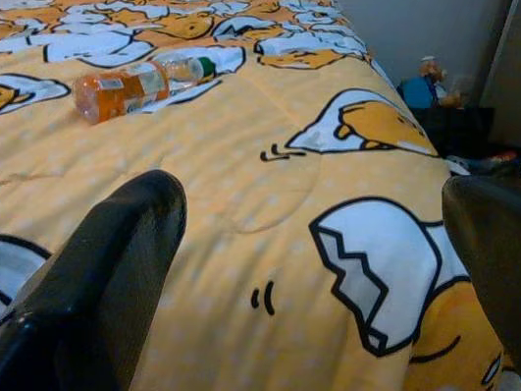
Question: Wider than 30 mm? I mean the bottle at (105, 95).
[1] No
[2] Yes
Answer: 2

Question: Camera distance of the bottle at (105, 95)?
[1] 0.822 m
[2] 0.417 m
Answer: 2

